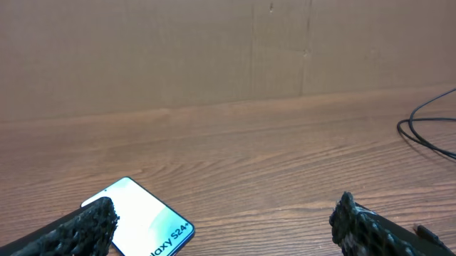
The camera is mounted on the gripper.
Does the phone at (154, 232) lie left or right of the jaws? Left.
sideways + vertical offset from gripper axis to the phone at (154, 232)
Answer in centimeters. Left: 8.7 centimeters, then down: 15.7 centimeters.
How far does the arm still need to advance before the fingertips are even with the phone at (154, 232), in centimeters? Roughly 11.9 centimeters.
